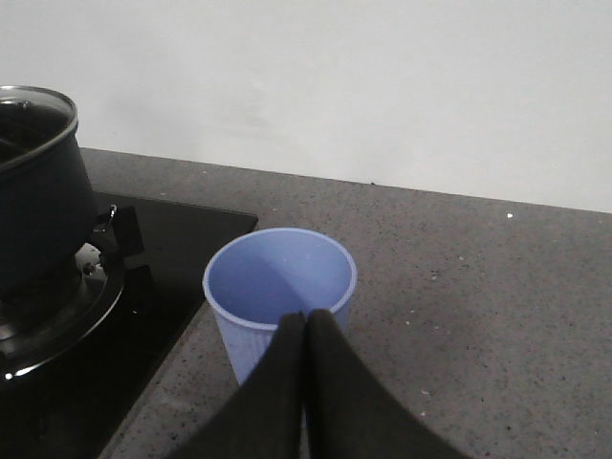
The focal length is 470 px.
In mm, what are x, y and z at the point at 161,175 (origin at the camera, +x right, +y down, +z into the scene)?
(-177, -53, 559)

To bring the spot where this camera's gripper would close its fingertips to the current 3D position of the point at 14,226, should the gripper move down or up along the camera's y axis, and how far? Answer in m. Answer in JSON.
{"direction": "up", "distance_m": 0.028}

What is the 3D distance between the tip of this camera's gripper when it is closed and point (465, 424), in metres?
0.220

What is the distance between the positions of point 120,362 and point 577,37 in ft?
1.500

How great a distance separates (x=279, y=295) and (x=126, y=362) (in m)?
0.123

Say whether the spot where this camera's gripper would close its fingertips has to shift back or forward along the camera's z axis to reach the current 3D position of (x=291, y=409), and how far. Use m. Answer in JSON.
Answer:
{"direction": "back", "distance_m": 0.044}

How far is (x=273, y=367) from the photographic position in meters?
0.085

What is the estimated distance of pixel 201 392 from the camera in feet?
1.032

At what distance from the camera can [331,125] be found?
1.692ft

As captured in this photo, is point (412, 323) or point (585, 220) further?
point (585, 220)

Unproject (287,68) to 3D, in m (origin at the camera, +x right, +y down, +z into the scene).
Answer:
(-0.024, -0.161, 0.499)

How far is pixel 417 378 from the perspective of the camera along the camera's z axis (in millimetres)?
320

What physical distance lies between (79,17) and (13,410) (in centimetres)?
41.9

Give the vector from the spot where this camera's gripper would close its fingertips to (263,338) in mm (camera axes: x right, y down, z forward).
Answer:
(-23, 25, 108)

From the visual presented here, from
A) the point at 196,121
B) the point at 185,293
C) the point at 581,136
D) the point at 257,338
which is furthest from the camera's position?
the point at 196,121

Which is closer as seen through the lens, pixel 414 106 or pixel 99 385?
pixel 99 385

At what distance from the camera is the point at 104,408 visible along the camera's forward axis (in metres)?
0.300

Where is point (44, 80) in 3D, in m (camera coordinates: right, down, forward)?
(-0.328, -0.171, 0.584)

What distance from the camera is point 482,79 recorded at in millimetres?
454

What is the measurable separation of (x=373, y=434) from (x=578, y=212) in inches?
19.37

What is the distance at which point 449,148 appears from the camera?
0.493 metres

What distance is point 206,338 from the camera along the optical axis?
353 mm

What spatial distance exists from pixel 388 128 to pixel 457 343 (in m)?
0.246

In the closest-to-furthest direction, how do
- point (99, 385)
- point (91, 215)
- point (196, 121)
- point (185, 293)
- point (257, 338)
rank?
1. point (257, 338)
2. point (99, 385)
3. point (91, 215)
4. point (185, 293)
5. point (196, 121)

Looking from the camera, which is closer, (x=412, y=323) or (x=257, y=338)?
(x=257, y=338)

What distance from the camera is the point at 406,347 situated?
34.2 cm

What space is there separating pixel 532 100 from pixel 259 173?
299mm
